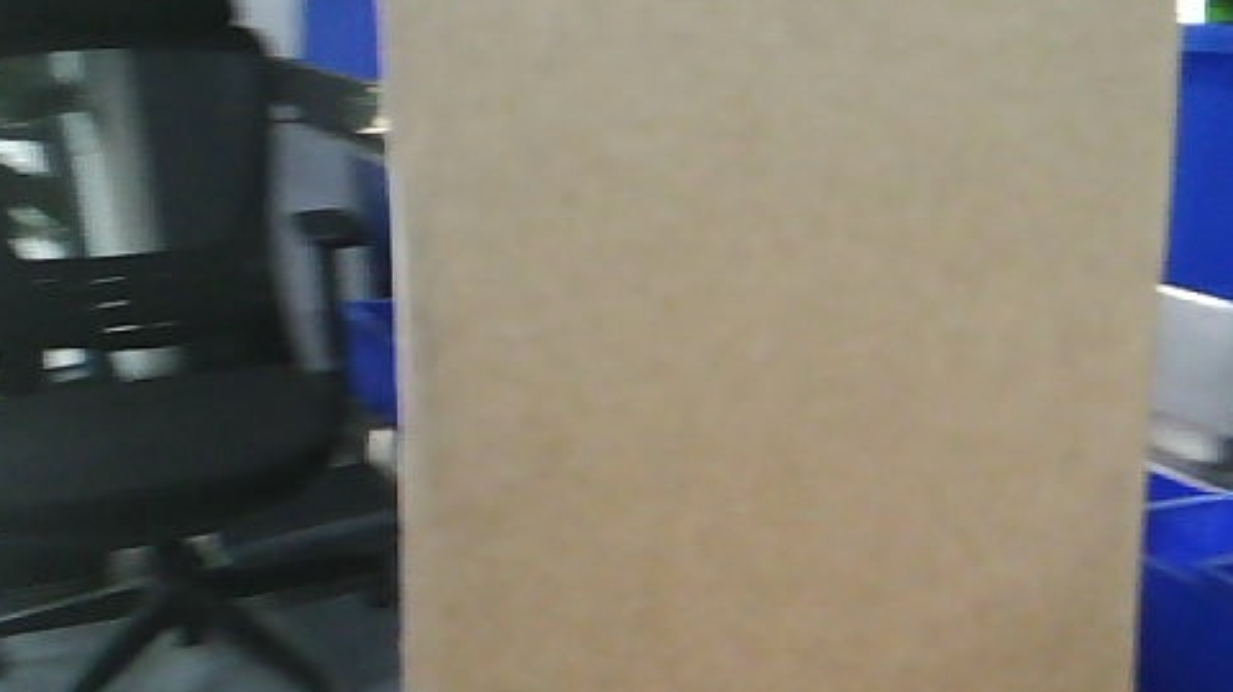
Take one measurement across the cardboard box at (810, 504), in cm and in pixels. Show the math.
Physical span ~ 4.5 cm
Endpoints: (403, 504), (1141, 504)
Span in the image = 1141 - 403 = 738 px
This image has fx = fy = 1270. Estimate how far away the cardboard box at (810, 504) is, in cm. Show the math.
Depth = focal length * physical span / span in the image = 1270 * 4.5 / 738 = 7.7 cm
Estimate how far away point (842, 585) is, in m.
0.08
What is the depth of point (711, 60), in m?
0.07
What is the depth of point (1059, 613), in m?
0.08
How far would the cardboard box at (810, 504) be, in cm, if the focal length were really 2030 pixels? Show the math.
Depth = focal length * physical span / span in the image = 2030 * 4.5 / 738 = 12.4 cm
